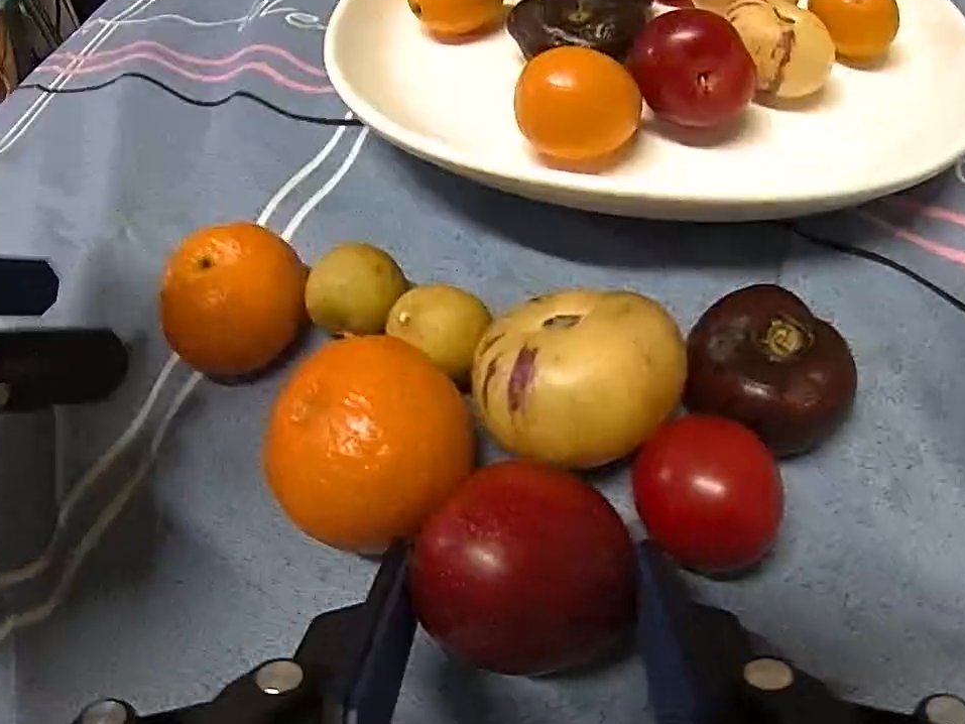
Prompt: Which way in the image should the red apple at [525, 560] be dragged so it ends up nearer the red tomato at [705, 477], left or right?
Response: Right.

Prompt: Suppose a coordinate system puts the red tomato at [705, 477] at a higher x than the red apple. Toward which image side, right or left, does x increase?
Response: Right.

